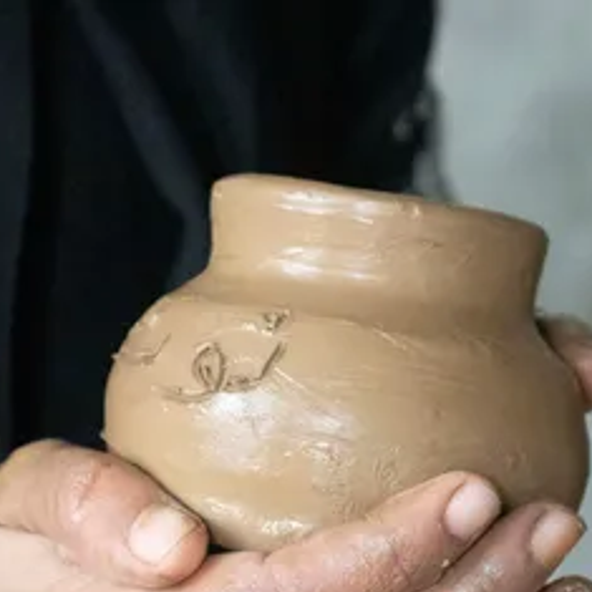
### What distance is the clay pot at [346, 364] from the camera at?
It's 22 inches away.

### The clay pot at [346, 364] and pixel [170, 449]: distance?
approx 2 inches

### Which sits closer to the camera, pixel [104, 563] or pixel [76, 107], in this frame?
Pixel [104, 563], by the look of it.

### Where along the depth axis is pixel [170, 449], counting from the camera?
Around 22 inches.

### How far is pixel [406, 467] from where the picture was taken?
That's 22 inches.

